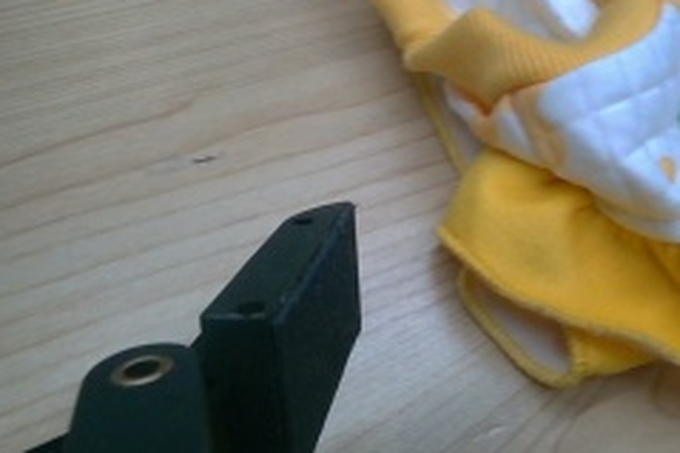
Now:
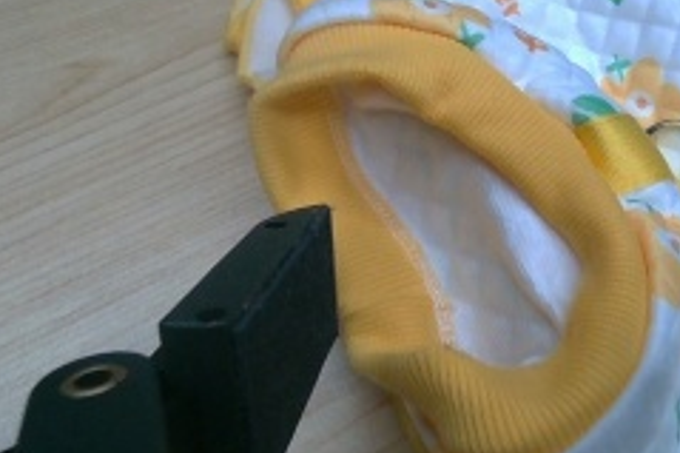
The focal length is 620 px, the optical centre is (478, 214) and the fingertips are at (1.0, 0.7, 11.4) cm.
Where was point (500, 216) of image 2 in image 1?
out of view
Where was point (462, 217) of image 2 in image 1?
out of view
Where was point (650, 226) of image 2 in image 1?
out of view
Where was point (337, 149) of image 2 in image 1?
out of view
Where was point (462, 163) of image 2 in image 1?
out of view
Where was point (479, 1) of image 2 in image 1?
out of view
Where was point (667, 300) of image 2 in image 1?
[673, 7]
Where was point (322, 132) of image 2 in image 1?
out of view
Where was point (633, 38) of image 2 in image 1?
out of view
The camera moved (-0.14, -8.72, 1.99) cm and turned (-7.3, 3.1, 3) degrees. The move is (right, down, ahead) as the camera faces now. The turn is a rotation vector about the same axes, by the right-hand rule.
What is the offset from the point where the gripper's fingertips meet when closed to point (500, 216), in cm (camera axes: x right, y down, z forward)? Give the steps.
In image 1: out of view, so can't triangulate
Depth by eye ≈ 14.0 cm
Right of the camera = (x - centre x) × depth / focal length = (500 - 478) × 14.0 / 620 = 0.5 cm
Down from the camera = (y - centre y) × depth / focal length = (216 - 214) × 14.0 / 620 = 0.0 cm
Offset = (right, down, depth) - fingertips = (0.5, 0.0, 14.0) - (1.0, 0.7, 11.4) = (-0.5, -0.7, 2.6) cm
If I closed now, would that point be between the fingertips? no
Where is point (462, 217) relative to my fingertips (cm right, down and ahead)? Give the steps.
In image 1: out of view, so can't triangulate
Depth by eye ≈ 14.6 cm
Right of the camera = (x - centre x) × depth / focal length = (462 - 478) × 14.6 / 620 = -0.4 cm
Down from the camera = (y - centre y) × depth / focal length = (217 - 214) × 14.6 / 620 = 0.1 cm
Offset = (right, down, depth) - fingertips = (-0.4, 0.1, 14.6) - (1.0, 0.7, 11.4) = (-1.4, -0.6, 3.2) cm
If I closed now, would that point be between the fingertips? no
